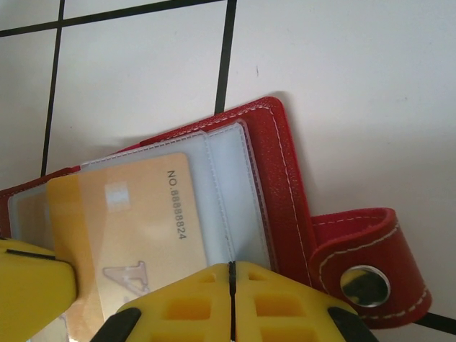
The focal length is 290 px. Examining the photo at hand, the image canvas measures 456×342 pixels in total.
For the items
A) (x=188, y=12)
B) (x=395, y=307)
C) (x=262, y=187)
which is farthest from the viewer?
(x=188, y=12)

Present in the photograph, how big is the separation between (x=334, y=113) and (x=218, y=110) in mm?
41

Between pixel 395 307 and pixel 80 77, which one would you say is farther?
pixel 80 77

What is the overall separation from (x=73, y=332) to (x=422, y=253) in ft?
0.412

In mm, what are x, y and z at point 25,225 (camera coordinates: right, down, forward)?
(-93, 25, 129)

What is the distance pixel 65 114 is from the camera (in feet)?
0.468

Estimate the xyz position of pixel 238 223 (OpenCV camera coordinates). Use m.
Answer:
(0.004, 0.018, 0.095)

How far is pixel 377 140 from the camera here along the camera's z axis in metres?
0.084

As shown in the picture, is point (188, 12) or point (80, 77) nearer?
point (188, 12)

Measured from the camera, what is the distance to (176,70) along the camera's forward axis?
0.379 ft

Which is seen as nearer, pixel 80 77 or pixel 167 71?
pixel 167 71

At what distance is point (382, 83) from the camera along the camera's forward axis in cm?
8.4

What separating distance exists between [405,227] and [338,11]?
6.9cm

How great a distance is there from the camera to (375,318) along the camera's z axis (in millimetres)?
67

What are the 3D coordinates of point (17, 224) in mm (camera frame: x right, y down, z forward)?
(-99, 25, 131)

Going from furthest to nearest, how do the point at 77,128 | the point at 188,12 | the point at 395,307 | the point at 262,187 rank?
the point at 77,128 → the point at 188,12 → the point at 262,187 → the point at 395,307

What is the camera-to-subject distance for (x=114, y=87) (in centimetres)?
12.9

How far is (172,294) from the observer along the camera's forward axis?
71 mm

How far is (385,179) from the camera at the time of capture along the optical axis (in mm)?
82

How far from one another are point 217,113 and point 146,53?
0.045m

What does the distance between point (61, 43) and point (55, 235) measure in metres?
0.100

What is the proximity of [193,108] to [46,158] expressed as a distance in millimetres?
91

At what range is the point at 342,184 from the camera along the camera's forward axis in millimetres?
87
